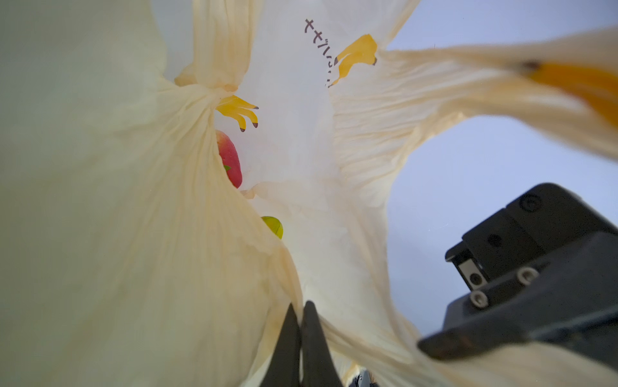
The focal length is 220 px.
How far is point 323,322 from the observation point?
0.384ft

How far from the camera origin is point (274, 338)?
0.483ft

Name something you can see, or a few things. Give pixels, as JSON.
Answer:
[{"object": "yellow-green fruit", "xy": [274, 226]}, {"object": "red fruit", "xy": [230, 160]}]

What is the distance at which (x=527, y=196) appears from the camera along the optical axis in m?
0.134
